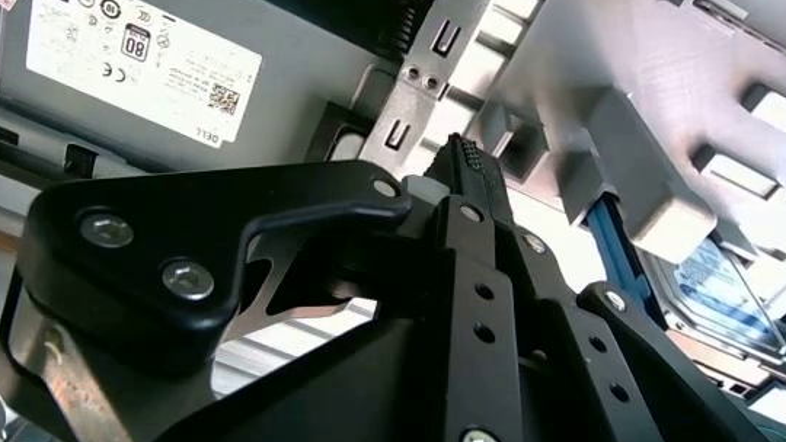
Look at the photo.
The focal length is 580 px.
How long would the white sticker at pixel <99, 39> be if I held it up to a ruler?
around 3.0 in

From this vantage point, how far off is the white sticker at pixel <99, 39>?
around 7.9 in

